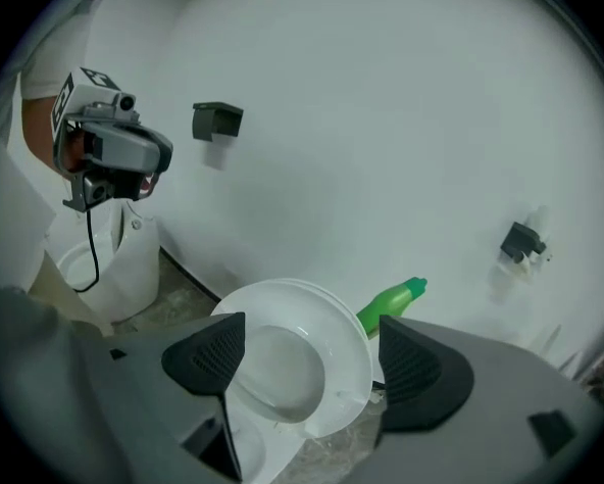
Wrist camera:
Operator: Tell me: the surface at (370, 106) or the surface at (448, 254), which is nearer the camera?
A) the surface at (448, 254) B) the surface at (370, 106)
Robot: B) the surface at (370, 106)
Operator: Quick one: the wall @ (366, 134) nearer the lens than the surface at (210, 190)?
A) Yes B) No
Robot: A) Yes
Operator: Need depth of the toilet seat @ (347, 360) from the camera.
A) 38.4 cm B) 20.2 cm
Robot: B) 20.2 cm
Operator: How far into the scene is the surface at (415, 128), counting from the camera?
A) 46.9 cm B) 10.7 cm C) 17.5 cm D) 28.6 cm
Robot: D) 28.6 cm
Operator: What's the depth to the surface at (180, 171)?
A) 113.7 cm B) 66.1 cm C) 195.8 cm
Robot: B) 66.1 cm
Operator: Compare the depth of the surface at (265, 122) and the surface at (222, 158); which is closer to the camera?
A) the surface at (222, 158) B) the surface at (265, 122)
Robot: B) the surface at (265, 122)
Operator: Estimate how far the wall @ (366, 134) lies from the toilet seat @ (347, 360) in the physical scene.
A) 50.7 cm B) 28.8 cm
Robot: A) 50.7 cm
